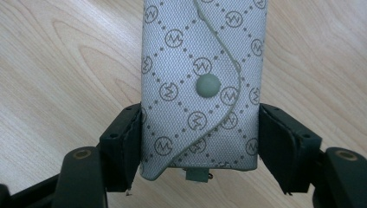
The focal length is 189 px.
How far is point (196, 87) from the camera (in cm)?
8.4
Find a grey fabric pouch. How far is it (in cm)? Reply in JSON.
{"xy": [201, 86], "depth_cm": 8.3}
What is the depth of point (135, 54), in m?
0.157
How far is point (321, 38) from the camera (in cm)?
18.3
